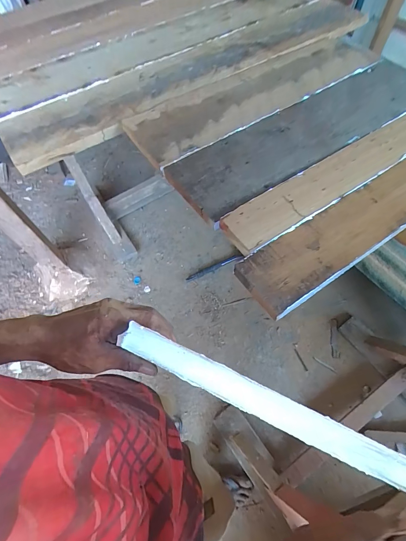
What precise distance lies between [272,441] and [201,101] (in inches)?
45.73

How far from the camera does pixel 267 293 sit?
0.442 metres

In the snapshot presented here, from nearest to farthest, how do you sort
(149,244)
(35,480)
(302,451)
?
1. (35,480)
2. (302,451)
3. (149,244)

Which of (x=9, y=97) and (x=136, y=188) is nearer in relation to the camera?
(x=9, y=97)

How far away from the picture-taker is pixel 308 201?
1.729ft

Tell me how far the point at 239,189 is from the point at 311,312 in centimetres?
103.5

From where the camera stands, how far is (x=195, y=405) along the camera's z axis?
120.0cm

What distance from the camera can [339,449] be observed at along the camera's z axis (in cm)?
27.4

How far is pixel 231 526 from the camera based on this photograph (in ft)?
3.262

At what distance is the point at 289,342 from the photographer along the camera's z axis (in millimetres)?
1299

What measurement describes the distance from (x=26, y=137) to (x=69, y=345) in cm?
61.0

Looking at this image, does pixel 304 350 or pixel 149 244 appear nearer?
pixel 304 350

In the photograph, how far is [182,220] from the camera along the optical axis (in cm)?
172.2

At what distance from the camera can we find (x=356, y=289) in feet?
4.506

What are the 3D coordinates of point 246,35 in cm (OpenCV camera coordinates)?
(13.3, -71.8, 89.4)

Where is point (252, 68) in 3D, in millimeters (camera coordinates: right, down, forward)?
(134, -553, 801)

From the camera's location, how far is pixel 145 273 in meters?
1.536

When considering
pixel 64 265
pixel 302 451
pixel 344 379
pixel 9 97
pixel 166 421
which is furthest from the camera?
pixel 64 265

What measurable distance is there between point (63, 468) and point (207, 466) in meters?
0.617

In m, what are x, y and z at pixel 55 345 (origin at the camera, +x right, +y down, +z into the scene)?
(-0.151, 0.077, 0.299)

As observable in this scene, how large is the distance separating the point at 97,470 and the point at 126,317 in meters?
0.146

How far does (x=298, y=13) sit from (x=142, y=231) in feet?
3.713
